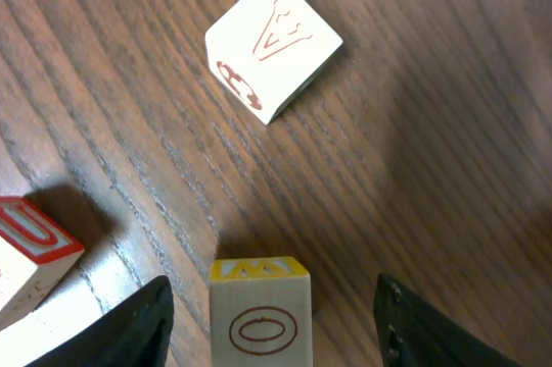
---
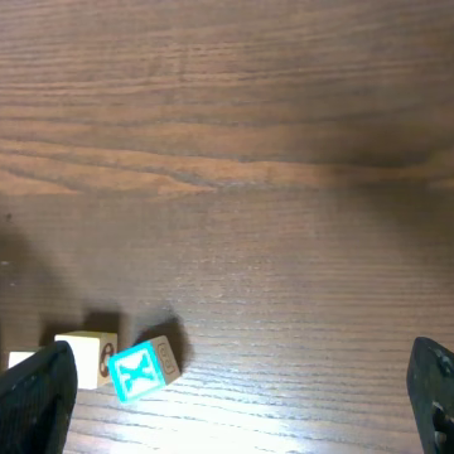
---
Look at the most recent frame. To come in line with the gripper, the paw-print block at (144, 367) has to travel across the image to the right.
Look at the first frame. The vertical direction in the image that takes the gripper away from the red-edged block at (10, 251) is down.
